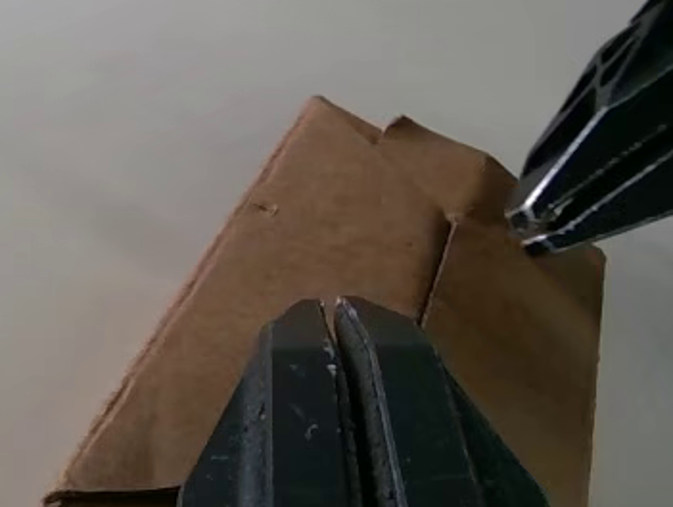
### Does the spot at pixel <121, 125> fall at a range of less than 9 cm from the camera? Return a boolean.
false

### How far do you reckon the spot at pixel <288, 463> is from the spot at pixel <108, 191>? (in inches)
5.5 in

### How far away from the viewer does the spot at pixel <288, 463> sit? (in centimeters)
6.1 cm

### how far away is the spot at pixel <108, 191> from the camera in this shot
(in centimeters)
18.6 cm

